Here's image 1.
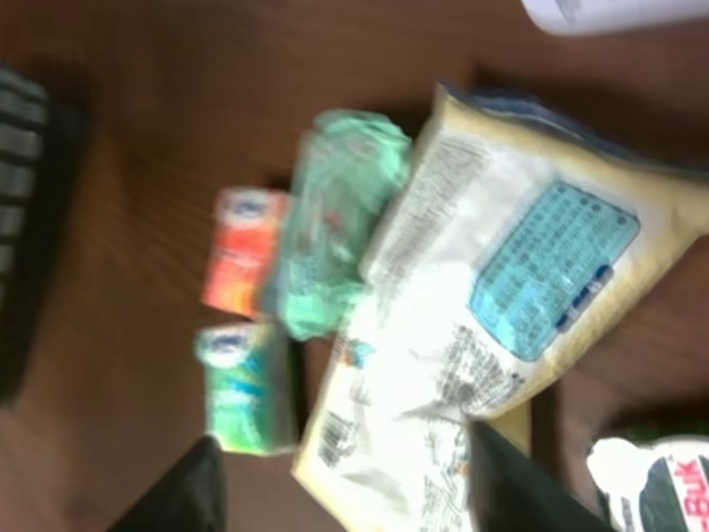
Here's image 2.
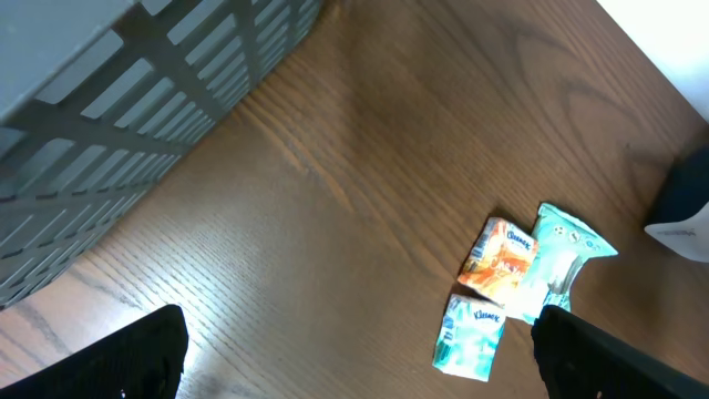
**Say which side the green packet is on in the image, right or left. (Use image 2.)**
right

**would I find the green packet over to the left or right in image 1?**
left

